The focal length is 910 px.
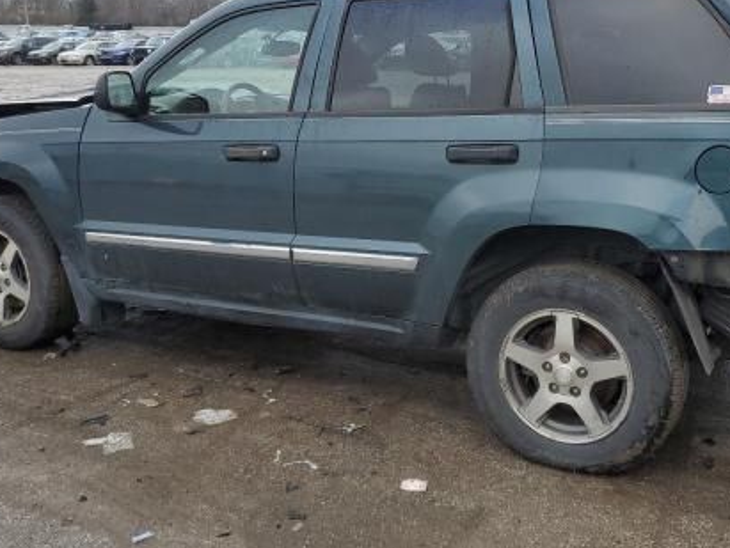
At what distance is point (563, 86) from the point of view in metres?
3.42

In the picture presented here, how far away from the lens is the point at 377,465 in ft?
12.4

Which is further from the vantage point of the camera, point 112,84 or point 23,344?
point 23,344

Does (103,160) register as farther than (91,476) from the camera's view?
Yes

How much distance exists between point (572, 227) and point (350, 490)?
1324 millimetres

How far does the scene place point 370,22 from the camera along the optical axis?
12.9ft

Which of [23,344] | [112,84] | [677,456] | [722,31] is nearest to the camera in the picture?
[722,31]

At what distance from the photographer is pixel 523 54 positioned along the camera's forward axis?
351 centimetres

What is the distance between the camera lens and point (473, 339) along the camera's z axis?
3.73 metres

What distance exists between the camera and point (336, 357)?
505 cm

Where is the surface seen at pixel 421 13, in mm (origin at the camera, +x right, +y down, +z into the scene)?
(239, -1100, 3792)

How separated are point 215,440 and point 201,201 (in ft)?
3.58

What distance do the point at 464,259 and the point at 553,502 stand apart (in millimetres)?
985

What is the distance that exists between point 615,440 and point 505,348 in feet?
1.81

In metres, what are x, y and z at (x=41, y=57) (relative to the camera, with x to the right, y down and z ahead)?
(-18.03, -12.15, 51.91)

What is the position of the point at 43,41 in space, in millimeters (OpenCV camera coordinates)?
(-19120, -13903, 55299)

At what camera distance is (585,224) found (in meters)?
3.31

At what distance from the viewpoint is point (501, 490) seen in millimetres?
3516

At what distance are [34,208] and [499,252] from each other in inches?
106

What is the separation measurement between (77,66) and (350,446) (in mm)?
49829

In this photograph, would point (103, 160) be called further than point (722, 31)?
Yes

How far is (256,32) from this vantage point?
4228 millimetres

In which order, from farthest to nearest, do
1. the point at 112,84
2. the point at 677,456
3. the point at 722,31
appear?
the point at 112,84
the point at 677,456
the point at 722,31
